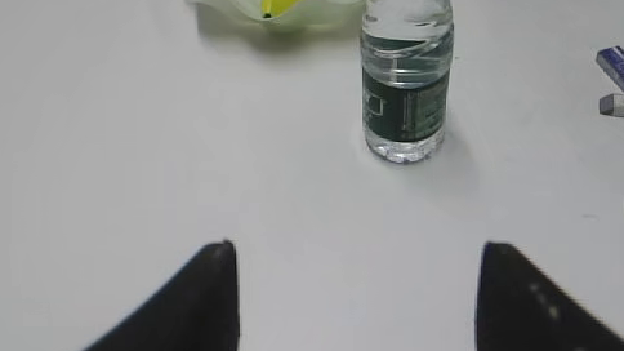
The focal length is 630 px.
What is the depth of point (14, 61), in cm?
54.6
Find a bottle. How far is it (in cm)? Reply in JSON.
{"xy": [406, 44], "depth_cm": 37.3}
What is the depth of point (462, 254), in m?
0.400
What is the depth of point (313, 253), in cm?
40.5
